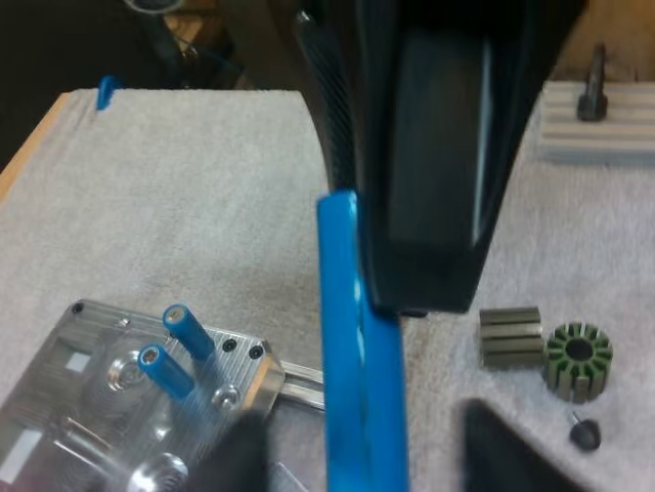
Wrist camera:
is the cylinder thinner than 0.03 m across
(1) No
(2) Yes
(2) Yes
how far away is the cylinder from the camera in this shot
(1) 0.57 m
(2) 0.40 m
(2) 0.40 m
